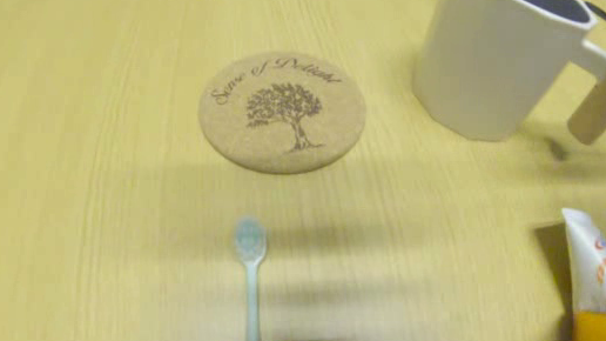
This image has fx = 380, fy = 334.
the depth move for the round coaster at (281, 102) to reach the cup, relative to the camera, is closer
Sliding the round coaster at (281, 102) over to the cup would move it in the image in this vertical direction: up.
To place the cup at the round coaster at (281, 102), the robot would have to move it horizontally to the left in the image.
